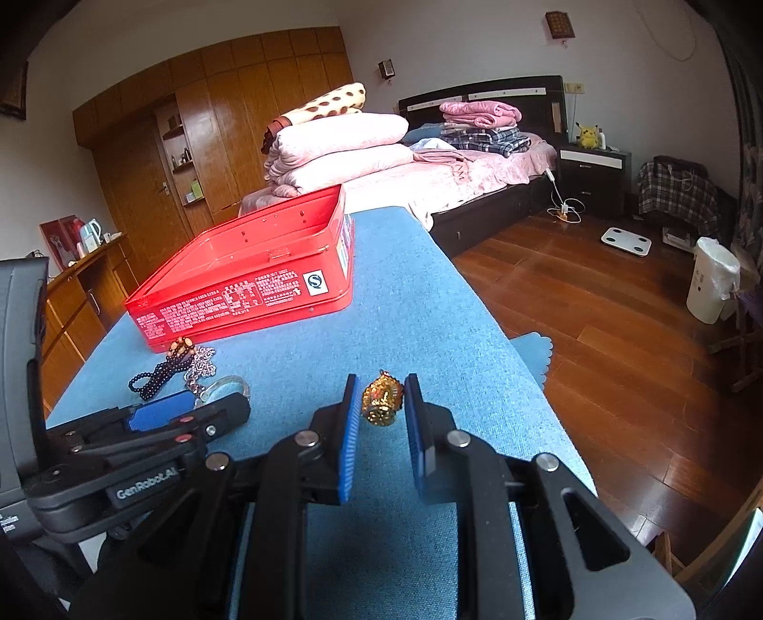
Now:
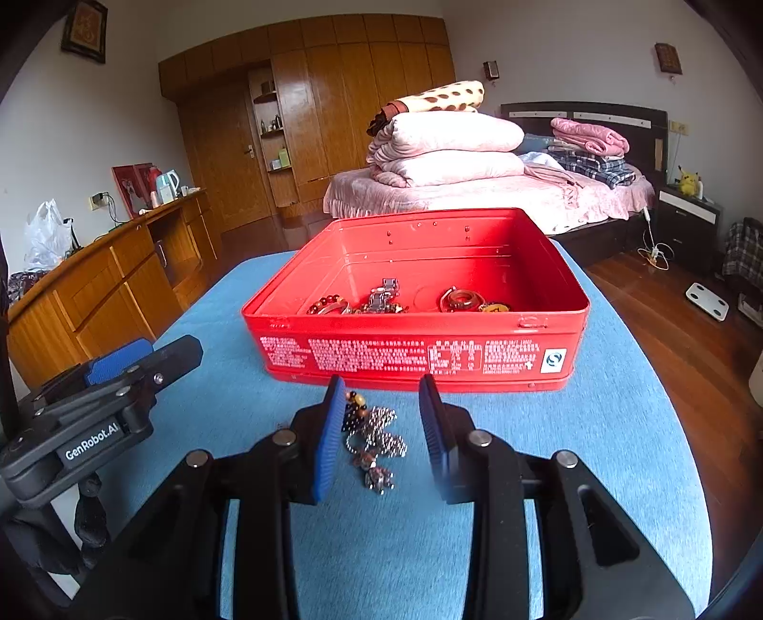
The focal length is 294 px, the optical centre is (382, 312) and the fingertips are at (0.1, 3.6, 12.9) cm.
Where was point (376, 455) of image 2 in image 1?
[197, 377]
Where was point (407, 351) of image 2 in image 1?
[212, 300]
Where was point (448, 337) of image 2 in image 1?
[230, 282]
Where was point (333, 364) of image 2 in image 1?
[178, 325]
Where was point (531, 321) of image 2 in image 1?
[276, 252]
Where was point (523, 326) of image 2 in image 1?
[273, 258]
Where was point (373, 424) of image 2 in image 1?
[197, 357]
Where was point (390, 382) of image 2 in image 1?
[215, 330]
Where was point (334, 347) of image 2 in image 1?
[174, 311]
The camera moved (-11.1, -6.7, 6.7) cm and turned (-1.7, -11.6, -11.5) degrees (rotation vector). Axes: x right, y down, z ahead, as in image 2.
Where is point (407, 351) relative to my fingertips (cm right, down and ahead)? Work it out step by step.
Same point in image 1: (212, 300)
Lens distortion: too large to triangulate
Depth ≈ 18.3 cm
Right of the camera = (x − centre x) × depth / focal length = (407 − 382) × 18.3 / 294 = 1.6 cm
Down from the camera = (y − centre y) × depth / focal length = (351 − 312) × 18.3 / 294 = 2.4 cm
Offset = (right, down, depth) − fingertips = (1.6, 2.4, 18.3) − (0.1, 3.6, 12.9) = (1.5, -1.2, 5.4) cm
Between the fingers? no
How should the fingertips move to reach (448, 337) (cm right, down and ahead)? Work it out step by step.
Same point in image 1: (230, 282)
Lens distortion: too large to triangulate
Depth ≈ 17.1 cm
Right of the camera = (x − centre x) × depth / focal length = (448 − 382) × 17.1 / 294 = 3.8 cm
Down from the camera = (y − centre y) × depth / focal length = (337 − 312) × 17.1 / 294 = 1.5 cm
Offset = (right, down, depth) − fingertips = (3.8, 1.5, 17.1) − (0.1, 3.6, 12.9) = (3.7, -2.1, 4.2) cm
Between the fingers? no
